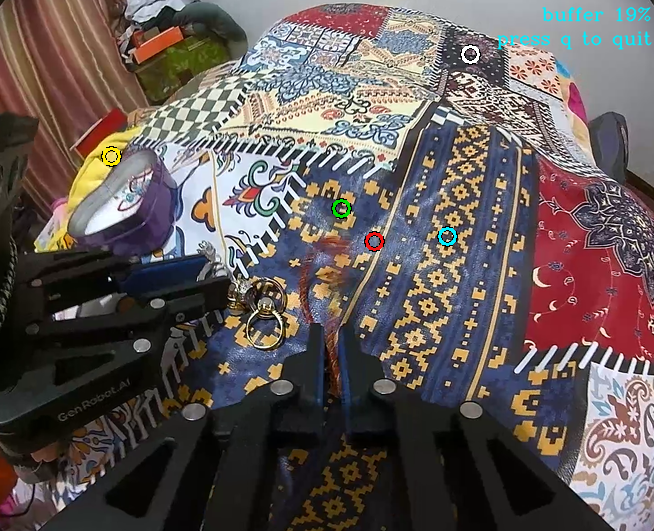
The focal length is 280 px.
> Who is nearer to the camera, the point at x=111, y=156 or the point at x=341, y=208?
The point at x=341, y=208.
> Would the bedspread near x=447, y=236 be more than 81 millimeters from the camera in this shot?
Yes.
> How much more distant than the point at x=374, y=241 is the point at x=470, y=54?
220 millimeters.
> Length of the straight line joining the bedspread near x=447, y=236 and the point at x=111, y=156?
577 millimeters.
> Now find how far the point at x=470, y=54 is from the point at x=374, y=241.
526 millimeters.
